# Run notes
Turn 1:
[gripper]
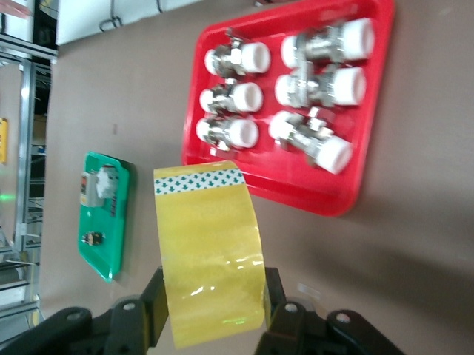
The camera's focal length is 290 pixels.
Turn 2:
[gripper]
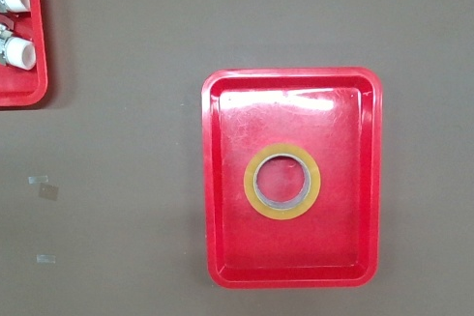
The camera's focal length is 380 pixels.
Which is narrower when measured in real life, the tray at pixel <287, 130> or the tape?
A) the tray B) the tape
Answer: B
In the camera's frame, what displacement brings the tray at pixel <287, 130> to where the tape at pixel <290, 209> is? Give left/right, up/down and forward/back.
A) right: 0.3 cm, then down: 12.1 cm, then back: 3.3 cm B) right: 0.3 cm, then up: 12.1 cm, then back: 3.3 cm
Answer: A
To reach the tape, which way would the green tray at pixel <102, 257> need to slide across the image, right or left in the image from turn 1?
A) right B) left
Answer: A
